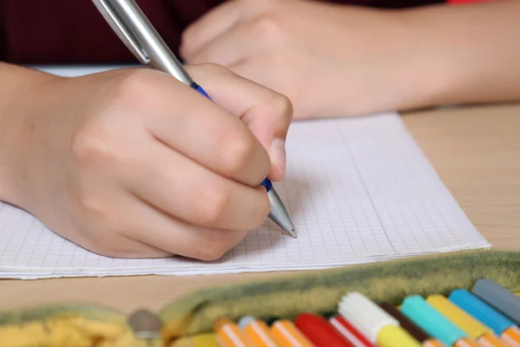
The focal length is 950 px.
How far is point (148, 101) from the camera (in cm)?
34.9
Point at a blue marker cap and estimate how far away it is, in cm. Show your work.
Pixel: (480, 310)
Edge pixels: (451, 291), (506, 328)
Span in pixels = √((506 − 451)² + (328 − 291)²) = 66 px
Real span ≈ 2.2 cm
Depth = focal length × real span / span in pixels = 950 × 2.2 / 66 = 31.7 cm
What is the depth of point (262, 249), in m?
0.381
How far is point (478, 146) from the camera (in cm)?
48.8
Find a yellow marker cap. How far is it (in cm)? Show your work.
Pixel: (458, 317)
Edge pixels: (429, 296), (492, 334)
Span in pixels = √((492 − 429)² + (334 − 296)²) = 74 px
Real span ≈ 2.4 cm
Depth = focal length × real span / span in pixels = 950 × 2.4 / 74 = 30.8 cm
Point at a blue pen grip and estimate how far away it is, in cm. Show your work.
Pixel: (204, 93)
Edge pixels: (194, 82), (270, 189)
Span in pixels = √((270 − 194)² + (189 − 82)²) = 131 px
Real span ≈ 5.2 cm
Depth = focal length × real span / span in pixels = 950 × 5.2 / 131 = 37.7 cm
